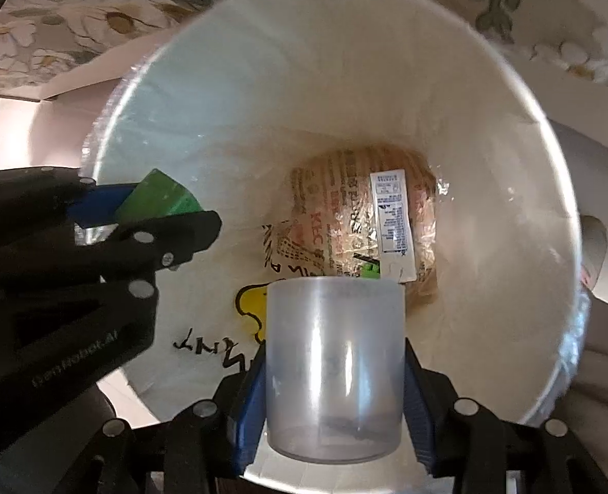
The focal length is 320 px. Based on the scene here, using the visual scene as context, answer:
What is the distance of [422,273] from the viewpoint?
0.329 m

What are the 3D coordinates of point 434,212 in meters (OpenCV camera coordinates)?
(0.146, -0.040, 0.333)

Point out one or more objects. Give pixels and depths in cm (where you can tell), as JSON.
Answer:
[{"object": "shoe", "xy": [594, 244], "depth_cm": 25.5}, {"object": "white trash bin", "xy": [517, 105], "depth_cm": 8.4}, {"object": "printed paper wrapper", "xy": [363, 213], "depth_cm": 37.4}, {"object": "clear plastic cup", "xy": [335, 368]}, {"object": "flower-patterned cloth", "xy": [594, 2]}]

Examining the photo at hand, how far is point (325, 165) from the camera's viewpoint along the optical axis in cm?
36.9

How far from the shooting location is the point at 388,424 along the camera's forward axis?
0.276ft

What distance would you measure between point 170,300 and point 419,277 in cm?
25.2

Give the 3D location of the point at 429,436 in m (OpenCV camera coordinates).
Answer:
(0.031, 0.048, 0.066)

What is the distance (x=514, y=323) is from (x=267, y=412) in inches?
4.28

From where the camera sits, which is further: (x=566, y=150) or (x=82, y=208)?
(x=566, y=150)

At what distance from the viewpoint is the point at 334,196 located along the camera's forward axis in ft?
1.257

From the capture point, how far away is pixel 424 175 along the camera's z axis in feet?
1.076

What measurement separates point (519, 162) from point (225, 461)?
5.47 inches

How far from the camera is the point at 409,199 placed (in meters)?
0.345

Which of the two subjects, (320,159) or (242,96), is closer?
(242,96)

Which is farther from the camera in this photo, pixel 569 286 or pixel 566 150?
pixel 566 150

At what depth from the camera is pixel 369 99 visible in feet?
0.682

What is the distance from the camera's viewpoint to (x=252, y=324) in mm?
258

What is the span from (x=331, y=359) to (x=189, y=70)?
15.8cm
